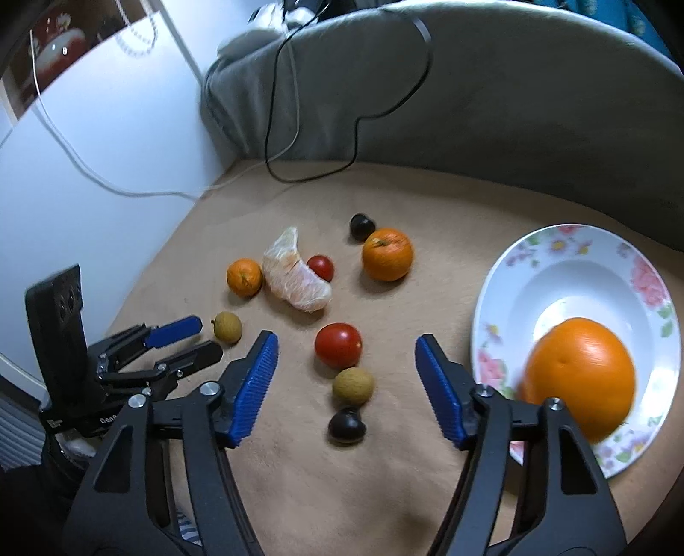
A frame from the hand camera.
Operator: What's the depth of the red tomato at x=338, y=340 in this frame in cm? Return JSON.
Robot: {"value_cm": 16.9}
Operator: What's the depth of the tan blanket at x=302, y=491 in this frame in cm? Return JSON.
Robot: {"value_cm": 12.8}
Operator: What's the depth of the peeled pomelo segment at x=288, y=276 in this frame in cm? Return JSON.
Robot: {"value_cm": 21.7}
